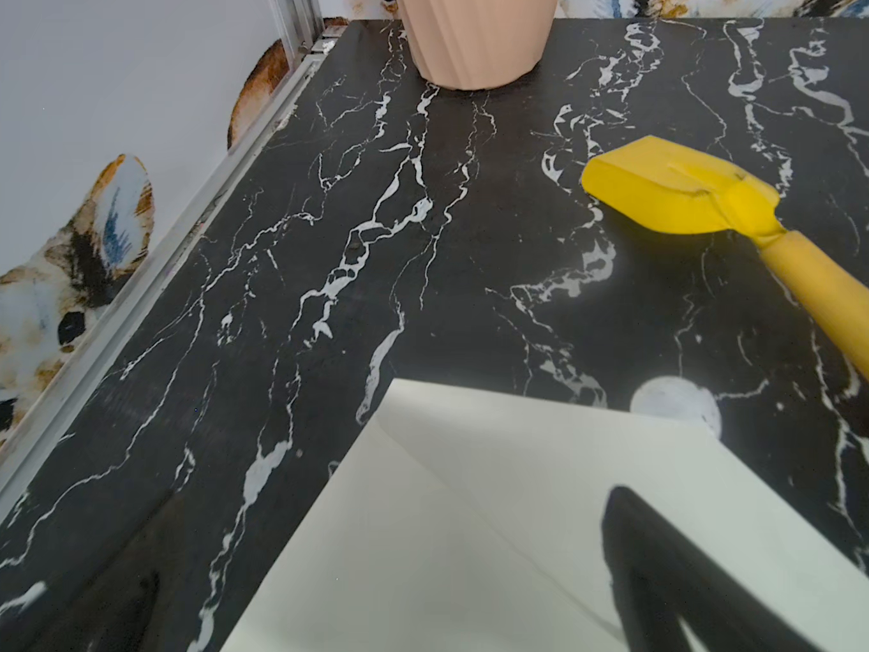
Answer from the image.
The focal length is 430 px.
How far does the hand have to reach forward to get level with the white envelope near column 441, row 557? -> around 3.5 cm
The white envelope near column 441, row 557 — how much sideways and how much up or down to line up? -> right by 1.6 cm and down by 7.3 cm
